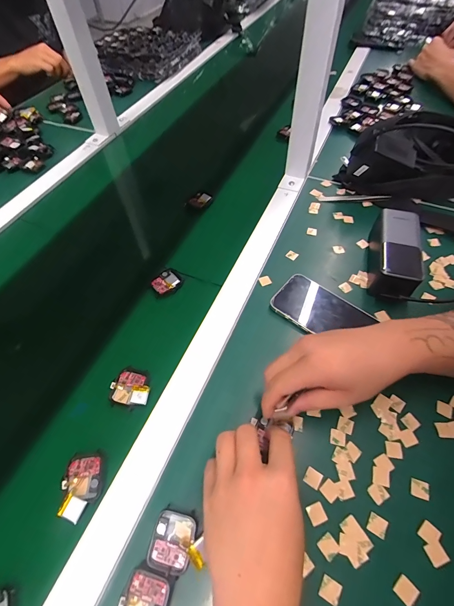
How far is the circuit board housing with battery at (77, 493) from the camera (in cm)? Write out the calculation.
Opposite edges: (84, 454), (74, 525)
Real size ≈ 6.9 cm
Size in the image = √((84 - 74)² + (525 - 454)²) = 72 px
Focal length ≈ 310 px
Depth = focal length × real size / size in the image = 310 × 6.9 / 72 = 29.7 cm
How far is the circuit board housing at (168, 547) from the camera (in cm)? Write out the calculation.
Opposite edges: (182, 513), (165, 574)
Real size ≈ 5.6 cm
Size in the image = √((182 - 165)² + (574 - 513)²) = 63 px
Depth = focal length × real size / size in the image = 310 × 5.6 / 63 = 27.6 cm
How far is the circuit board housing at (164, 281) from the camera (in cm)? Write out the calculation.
Opposite edges: (154, 291), (178, 273)
Real size ≈ 4.4 cm
Size in the image = √((178 - 154)² + (291 - 273)²) = 30 px
Depth = focal length × real size / size in the image = 310 × 4.4 / 30 = 45.5 cm
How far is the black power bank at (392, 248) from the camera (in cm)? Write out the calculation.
Opposite edges: (395, 209), (395, 297)
Real size ≈ 12.4 cm
Size in the image = 297 - 209 = 88 px
Depth = focal length × real size / size in the image = 310 × 12.4 / 88 = 43.7 cm
